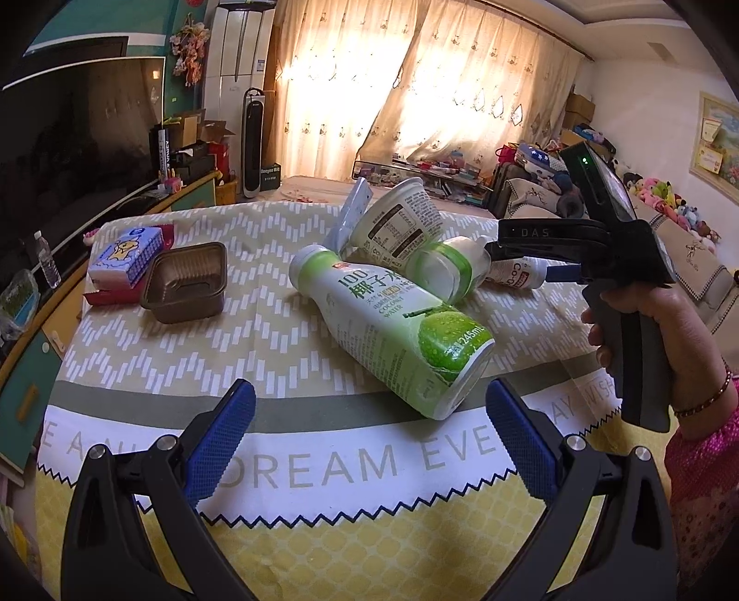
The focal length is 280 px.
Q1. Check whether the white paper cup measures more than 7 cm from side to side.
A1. no

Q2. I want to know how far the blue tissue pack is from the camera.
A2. 17.9 cm

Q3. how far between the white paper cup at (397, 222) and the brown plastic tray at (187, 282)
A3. 18.3 cm

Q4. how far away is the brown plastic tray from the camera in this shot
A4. 20.3 cm

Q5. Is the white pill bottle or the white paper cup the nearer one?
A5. the white paper cup

